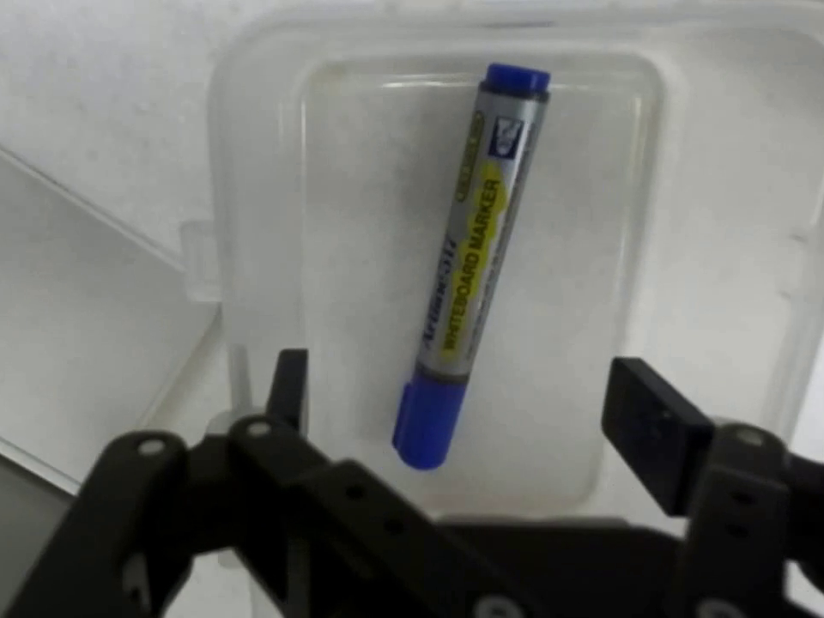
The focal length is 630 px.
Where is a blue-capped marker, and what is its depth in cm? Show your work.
Pixel: (471, 257)
Opposite edges: (419, 468), (520, 66)
Size in the image = sqrt((520 - 419)^2 + (468 - 66)^2) = 414 px
True size: about 12.7 cm
Depth = focal length * true size / size in the image = 630 * 12.7 / 414 = 19.3 cm
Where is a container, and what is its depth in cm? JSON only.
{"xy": [565, 257], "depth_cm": 20.0}
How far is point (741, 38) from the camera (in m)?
0.173
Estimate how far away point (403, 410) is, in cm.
21.2
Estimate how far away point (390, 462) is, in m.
0.233
